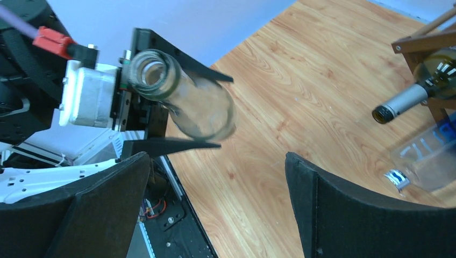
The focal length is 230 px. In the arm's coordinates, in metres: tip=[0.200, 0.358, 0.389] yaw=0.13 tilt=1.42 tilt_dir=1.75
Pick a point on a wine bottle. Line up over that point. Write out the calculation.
Wine bottle: pixel (434, 72)
Spot straight below the gripper: (284, 231)
Offset right in the picture ≈ 0.254 m
Offset up in the picture ≈ 0.174 m
Picture right, in the arm's axes = (cos(yaw), sin(yaw)) = (cos(0.13), sin(0.13)) = (0.992, 0.130)
Picture up, in the arm's axes = (-sin(yaw), cos(yaw)) = (-0.130, 0.992)
Move = offset right · picture right + offset up · picture up = 0.254 · (0.992, 0.130) + 0.174 · (-0.130, 0.992) = (0.229, 0.206) m
Goal = tip + move = (0.200, 0.358) + (0.229, 0.206) = (0.429, 0.564) m
Distance to move = √(0.229² + 0.206²) = 0.308 m
Lined up already (within 0.02 m)? 0.308 ≥ 0.02, so no
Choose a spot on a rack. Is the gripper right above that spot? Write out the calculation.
Rack: pixel (418, 45)
Spot straight below the gripper: (284, 231)
Offset right in the picture ≈ 0.248 m
Offset up in the picture ≈ 0.220 m
Picture right, in the arm's axes = (cos(yaw), sin(yaw)) = (cos(0.13), sin(0.13)) = (0.992, 0.130)
Picture up, in the arm's axes = (-sin(yaw), cos(yaw)) = (-0.130, 0.992)
Move = offset right · picture right + offset up · picture up = 0.248 · (0.992, 0.130) + 0.220 · (-0.130, 0.992) = (0.217, 0.250) m
Goal = tip + move = (0.200, 0.358) + (0.217, 0.250) = (0.417, 0.608) m
Distance to move = √(0.217² + 0.250²) = 0.331 m
Lined up (within 0.02 m)? 0.331 ≥ 0.02, so no
